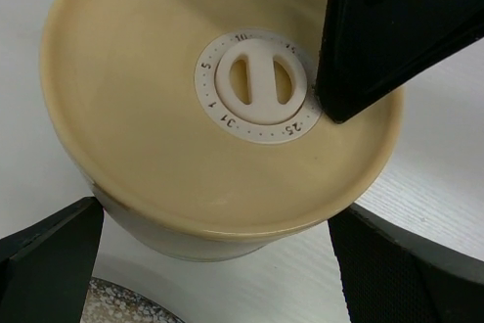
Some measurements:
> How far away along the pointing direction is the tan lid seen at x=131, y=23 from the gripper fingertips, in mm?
27
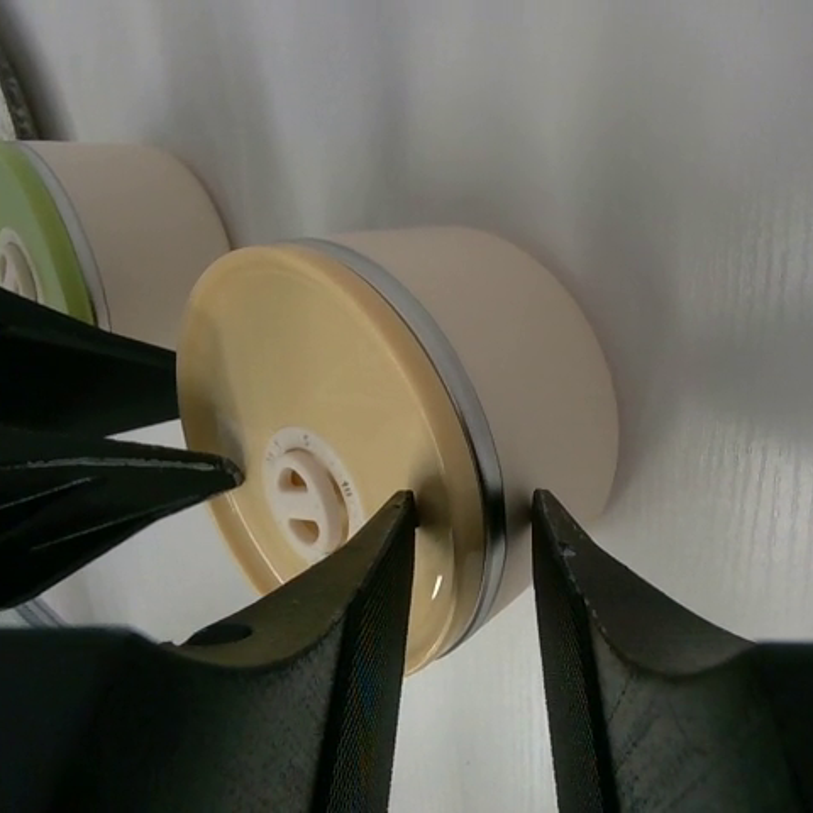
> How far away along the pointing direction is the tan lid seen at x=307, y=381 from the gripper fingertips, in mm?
26
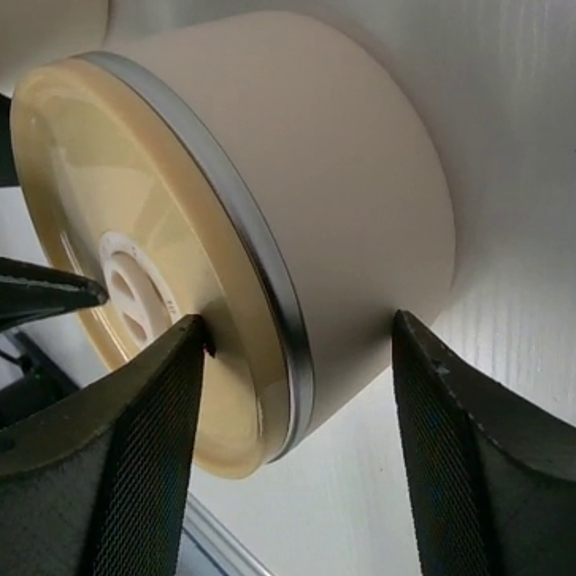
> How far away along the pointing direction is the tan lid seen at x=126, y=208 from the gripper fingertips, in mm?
19
